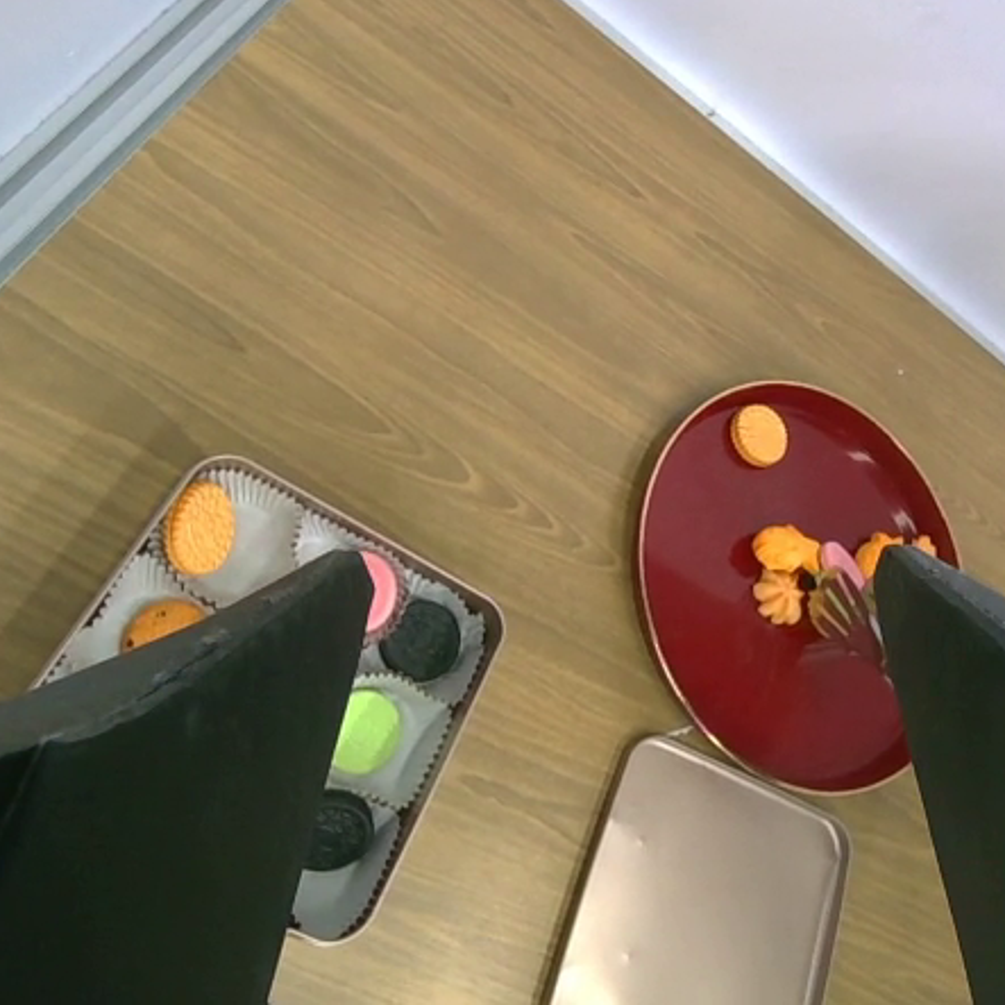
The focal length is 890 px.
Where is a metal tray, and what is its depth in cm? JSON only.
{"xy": [708, 901], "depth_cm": 55.5}
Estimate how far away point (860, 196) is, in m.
0.801
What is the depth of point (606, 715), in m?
0.558
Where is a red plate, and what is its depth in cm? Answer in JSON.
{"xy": [806, 711], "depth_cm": 63.0}
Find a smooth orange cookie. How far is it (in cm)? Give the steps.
Position in the image: (200, 527)
Opposite edges: (199, 482), (199, 575)
Apparent size = 575 − 482 = 93 px
Physical size ≈ 4.7 cm
Distance from the camera = focal length × physical size ÷ apparent size = 890 × 4.7 ÷ 93 = 45.0 cm
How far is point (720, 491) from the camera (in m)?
0.650
